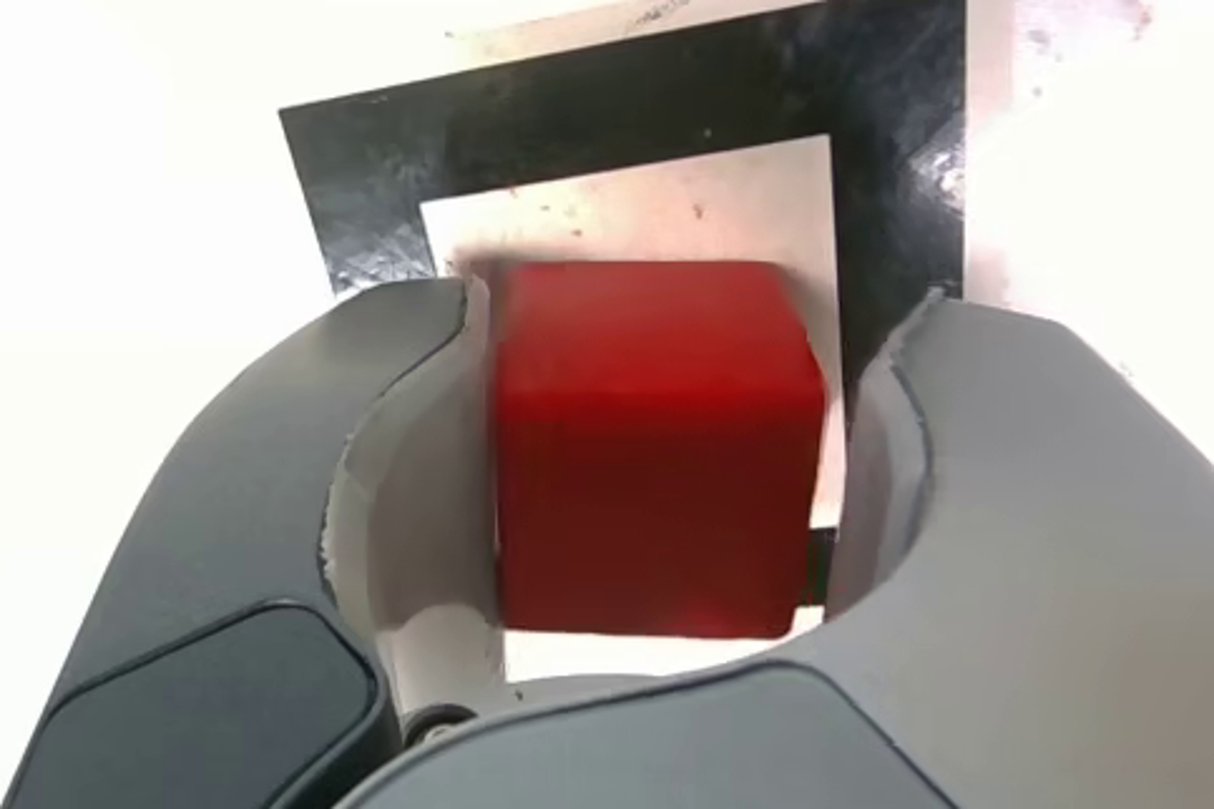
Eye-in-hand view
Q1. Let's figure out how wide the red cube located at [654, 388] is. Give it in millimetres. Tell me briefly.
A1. Approximately 37 mm.

